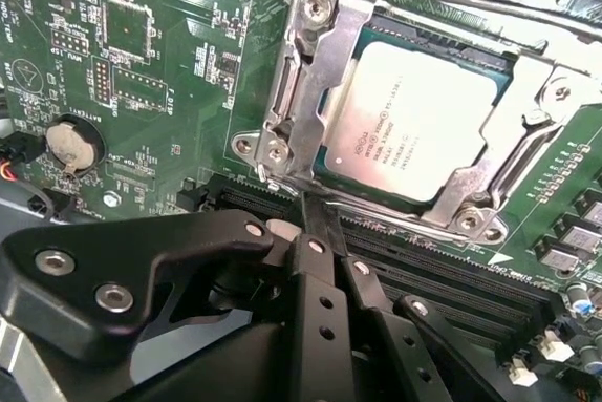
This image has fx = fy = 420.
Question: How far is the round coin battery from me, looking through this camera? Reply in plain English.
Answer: Seen from the camera, the round coin battery lies at a depth of 16.1cm.

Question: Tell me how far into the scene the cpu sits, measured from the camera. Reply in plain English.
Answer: The cpu lies at roughly 12.2cm from the camera.

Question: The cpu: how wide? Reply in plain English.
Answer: The physical width of the cpu comes out to 4.9cm.

